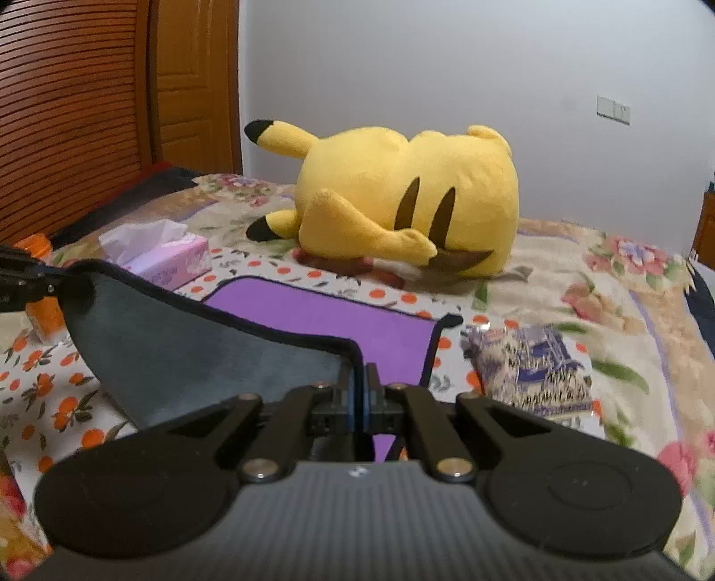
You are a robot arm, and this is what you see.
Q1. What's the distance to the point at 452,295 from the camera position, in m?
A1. 0.500 m

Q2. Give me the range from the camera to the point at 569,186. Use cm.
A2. 123.3 cm

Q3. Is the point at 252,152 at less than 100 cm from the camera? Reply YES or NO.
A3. NO

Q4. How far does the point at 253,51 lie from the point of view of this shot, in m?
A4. 1.513 m

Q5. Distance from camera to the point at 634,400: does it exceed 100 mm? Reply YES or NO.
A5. YES

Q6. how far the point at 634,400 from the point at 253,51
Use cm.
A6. 221.3 cm

